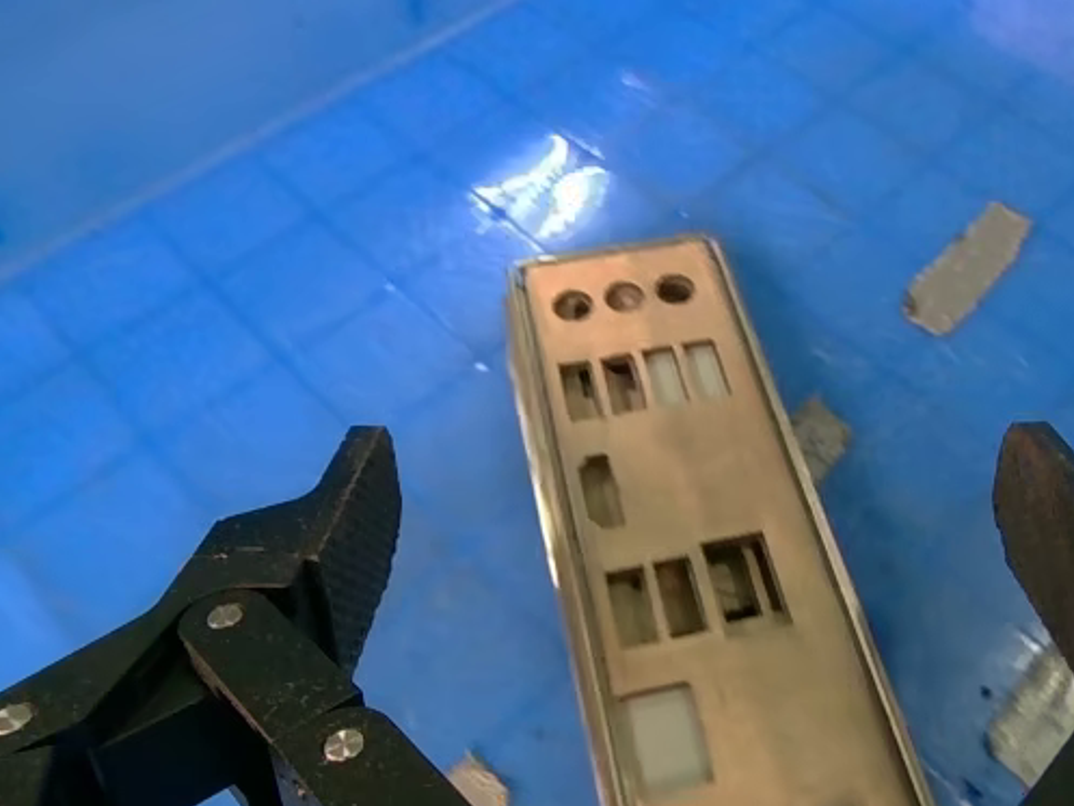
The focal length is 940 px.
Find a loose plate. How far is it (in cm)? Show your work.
Location: (692, 554)
Endpoints: (557, 588), (827, 530)
Size in the image = sqrt((827 - 557)**2 + (588 - 530)**2) = 276 px
Actual size ~ 4.7 cm
Depth = focal length * actual size / size in the image = 940 * 4.7 / 276 = 16.0 cm
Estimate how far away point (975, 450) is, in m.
0.19
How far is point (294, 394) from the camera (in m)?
0.19
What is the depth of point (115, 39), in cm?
19.5
